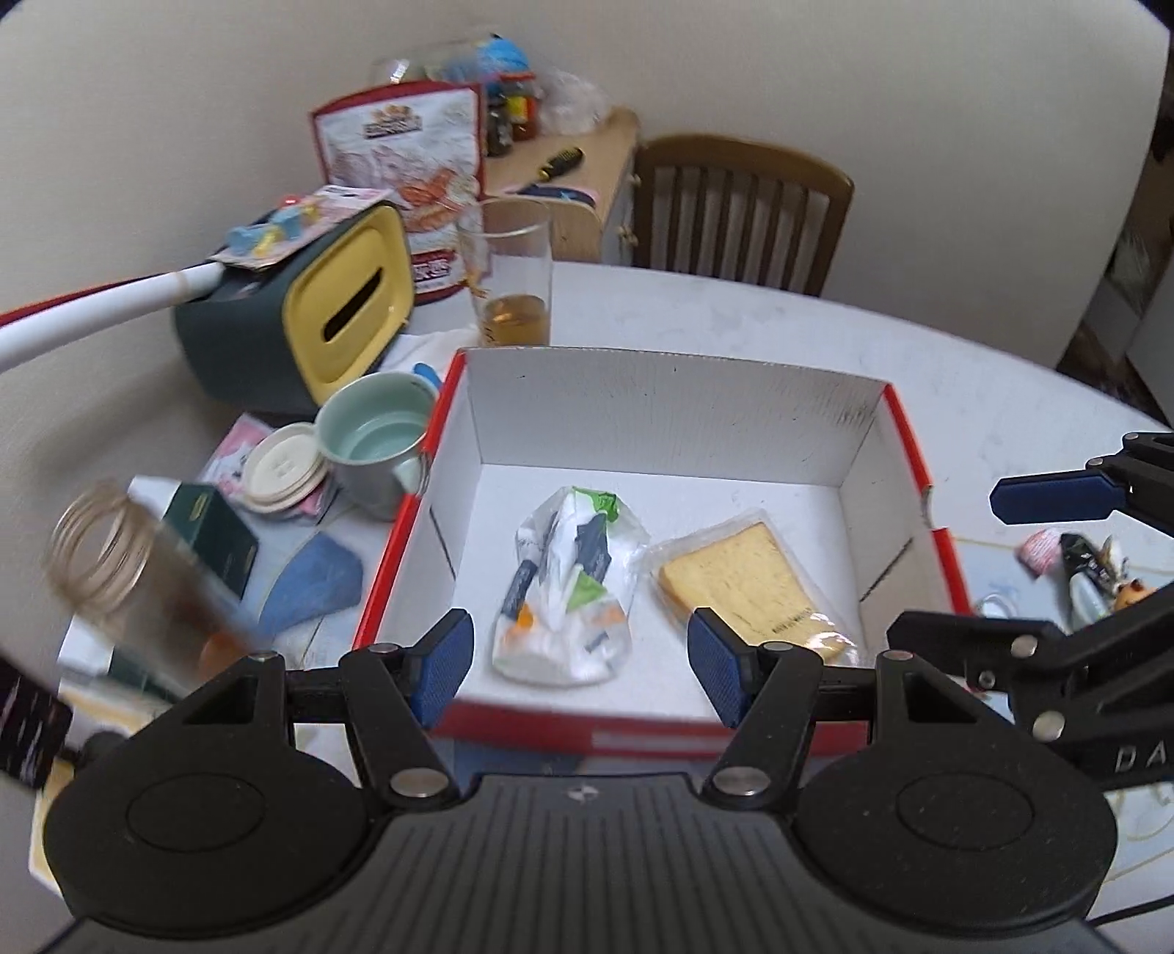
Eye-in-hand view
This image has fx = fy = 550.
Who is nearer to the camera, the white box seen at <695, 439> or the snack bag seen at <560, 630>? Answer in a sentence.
That would be the snack bag.
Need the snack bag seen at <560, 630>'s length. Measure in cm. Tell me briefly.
11.6 centimetres.
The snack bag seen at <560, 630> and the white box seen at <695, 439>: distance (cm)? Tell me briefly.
Close to 16.7 centimetres.
